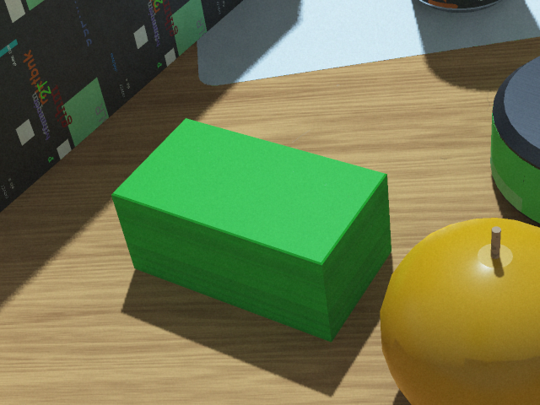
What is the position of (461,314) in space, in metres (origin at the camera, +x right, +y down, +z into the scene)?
(0.052, 0.030, 0.262)

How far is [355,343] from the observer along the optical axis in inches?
13.02

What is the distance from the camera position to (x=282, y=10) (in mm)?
497

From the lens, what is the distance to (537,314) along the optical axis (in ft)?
0.848

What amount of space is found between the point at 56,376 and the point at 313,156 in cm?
11.9

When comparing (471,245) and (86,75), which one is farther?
(86,75)

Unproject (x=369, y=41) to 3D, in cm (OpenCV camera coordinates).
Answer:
(4.8, -7.8, 46.6)

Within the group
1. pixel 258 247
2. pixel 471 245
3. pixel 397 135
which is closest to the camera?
pixel 471 245

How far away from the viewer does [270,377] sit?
325 millimetres

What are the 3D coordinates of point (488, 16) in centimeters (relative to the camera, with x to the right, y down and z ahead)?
(10.7, -9.1, 46.9)

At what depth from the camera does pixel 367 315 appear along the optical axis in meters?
0.340

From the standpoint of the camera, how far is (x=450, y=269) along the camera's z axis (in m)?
0.270

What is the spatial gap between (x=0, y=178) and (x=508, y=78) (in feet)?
0.687

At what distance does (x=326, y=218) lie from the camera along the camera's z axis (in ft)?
1.054

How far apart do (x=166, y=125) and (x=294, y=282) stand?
143mm

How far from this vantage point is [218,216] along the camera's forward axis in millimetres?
328

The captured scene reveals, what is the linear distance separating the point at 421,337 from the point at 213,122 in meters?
0.194

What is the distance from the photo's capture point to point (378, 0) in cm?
49.3

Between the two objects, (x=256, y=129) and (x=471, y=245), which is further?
(x=256, y=129)

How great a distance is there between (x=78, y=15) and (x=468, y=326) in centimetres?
23.0

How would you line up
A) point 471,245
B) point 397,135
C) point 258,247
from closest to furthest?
point 471,245, point 258,247, point 397,135

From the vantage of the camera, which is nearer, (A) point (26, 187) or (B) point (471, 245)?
(B) point (471, 245)

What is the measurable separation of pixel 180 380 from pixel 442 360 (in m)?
0.103
